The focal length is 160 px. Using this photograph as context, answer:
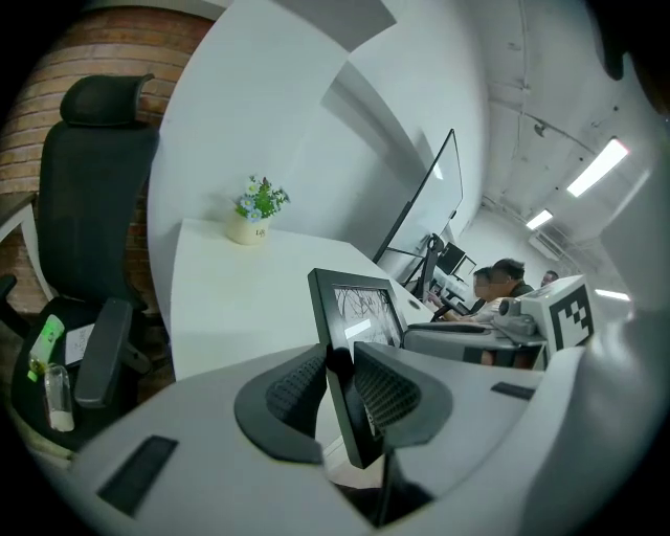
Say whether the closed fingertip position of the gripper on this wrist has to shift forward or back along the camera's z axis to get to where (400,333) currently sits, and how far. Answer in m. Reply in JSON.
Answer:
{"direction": "forward", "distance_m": 0.040}

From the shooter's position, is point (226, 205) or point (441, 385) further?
point (226, 205)

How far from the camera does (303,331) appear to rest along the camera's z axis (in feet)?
0.862

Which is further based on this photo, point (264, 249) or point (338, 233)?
point (338, 233)

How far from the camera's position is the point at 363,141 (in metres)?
0.741

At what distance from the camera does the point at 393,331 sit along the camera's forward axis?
14.8 cm

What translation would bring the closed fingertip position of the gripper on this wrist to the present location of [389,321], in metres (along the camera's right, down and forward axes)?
(0.044, 0.002, 0.041)

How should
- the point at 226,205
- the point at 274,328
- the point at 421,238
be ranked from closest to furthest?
the point at 274,328 → the point at 226,205 → the point at 421,238

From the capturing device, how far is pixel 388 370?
72 millimetres

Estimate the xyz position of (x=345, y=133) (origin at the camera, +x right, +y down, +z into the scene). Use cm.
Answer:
(4.0, -67.8, 65.8)

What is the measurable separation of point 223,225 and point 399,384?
1.812ft

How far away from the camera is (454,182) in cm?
110.9

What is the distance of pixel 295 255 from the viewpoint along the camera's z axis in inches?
19.10

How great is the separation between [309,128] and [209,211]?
21.20 inches

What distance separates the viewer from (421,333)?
0.136m

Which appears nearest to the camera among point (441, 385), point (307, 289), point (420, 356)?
point (441, 385)

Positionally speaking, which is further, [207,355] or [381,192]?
[381,192]

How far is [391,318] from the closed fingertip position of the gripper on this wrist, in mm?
63

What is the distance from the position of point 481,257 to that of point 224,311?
531.2 centimetres

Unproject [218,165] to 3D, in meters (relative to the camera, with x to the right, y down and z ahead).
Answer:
(-0.335, -0.285, 0.335)

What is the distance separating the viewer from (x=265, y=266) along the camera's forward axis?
36.5cm

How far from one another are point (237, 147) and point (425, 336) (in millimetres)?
580

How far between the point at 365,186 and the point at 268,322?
994 mm

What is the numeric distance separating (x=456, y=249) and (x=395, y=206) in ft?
6.120

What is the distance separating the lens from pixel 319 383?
0.310ft

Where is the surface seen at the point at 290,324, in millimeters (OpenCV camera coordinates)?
(-83, 100, 264)

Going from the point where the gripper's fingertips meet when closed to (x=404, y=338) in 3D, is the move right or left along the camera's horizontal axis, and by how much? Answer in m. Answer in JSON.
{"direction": "right", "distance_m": 0.060}
